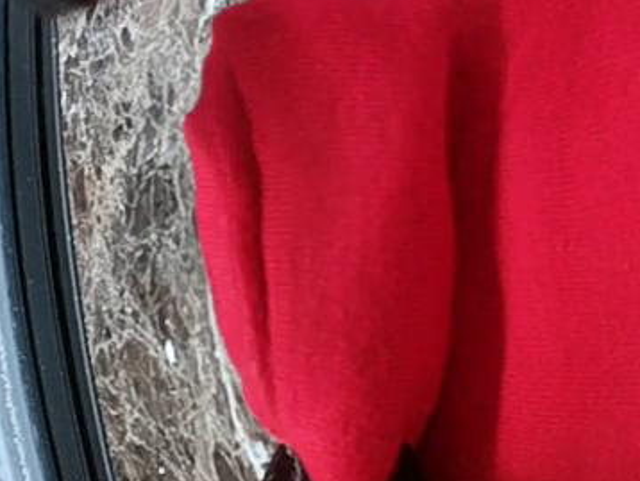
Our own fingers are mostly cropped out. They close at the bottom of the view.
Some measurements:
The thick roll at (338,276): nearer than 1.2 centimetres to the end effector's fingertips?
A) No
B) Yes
A
